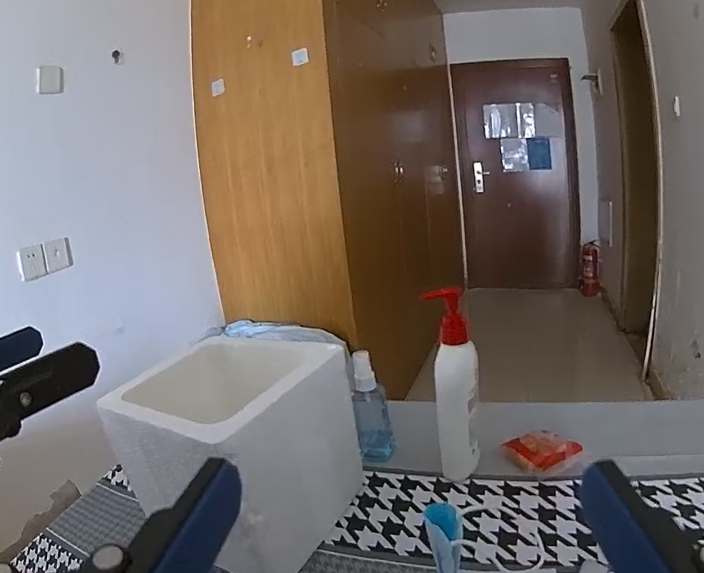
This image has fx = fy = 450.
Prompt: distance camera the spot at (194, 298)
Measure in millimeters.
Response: 1646

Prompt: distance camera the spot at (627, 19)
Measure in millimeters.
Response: 1784

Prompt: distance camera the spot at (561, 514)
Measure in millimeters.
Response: 341

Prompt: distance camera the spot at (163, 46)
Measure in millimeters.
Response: 1413

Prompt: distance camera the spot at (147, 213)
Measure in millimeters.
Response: 1428

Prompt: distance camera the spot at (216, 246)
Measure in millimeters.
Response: 1733

